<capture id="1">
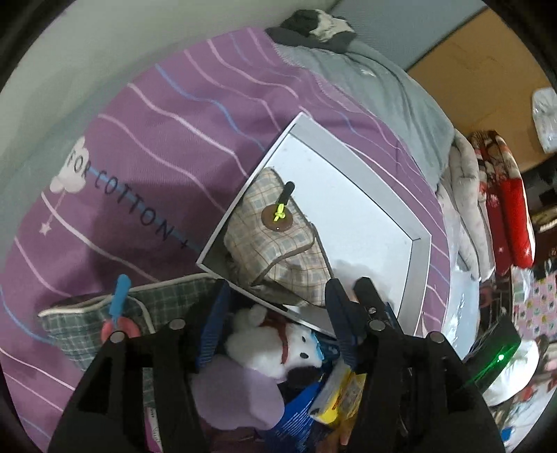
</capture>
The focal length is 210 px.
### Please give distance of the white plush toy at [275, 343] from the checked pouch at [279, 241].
7.4 cm.

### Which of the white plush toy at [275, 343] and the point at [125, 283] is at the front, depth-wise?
The point at [125, 283].

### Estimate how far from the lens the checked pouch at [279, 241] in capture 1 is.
15.5 cm.

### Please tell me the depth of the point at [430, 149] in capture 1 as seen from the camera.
52.5 cm.

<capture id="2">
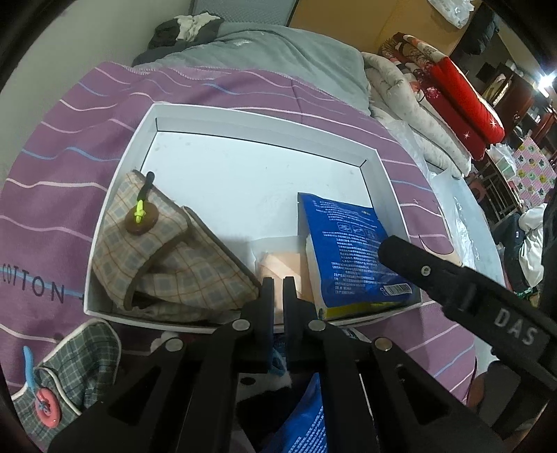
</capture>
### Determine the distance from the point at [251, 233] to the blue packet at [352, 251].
8.3 cm.

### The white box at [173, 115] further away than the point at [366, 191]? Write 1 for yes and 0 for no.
0

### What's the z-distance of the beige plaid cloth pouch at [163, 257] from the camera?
10.9 cm.

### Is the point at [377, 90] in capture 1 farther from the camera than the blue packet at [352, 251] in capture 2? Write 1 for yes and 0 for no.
1

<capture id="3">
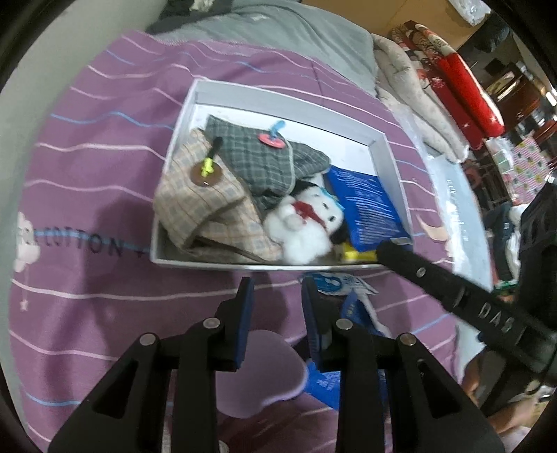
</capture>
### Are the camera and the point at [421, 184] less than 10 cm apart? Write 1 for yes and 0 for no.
0

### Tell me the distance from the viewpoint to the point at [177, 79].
17.4 cm.

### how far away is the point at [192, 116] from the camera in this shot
20.0 cm.

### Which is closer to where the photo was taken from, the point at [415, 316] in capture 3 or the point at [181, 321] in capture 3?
The point at [181, 321] in capture 3.

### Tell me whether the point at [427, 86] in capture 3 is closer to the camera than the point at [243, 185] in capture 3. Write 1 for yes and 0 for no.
0

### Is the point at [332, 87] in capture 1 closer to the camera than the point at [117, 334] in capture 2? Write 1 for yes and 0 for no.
0

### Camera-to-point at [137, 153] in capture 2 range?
15.1 cm.

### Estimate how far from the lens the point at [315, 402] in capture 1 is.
13.6 cm.

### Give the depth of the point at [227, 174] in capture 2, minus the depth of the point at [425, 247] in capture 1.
-7.6 cm.

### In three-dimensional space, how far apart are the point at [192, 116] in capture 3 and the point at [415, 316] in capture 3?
36.0 cm.

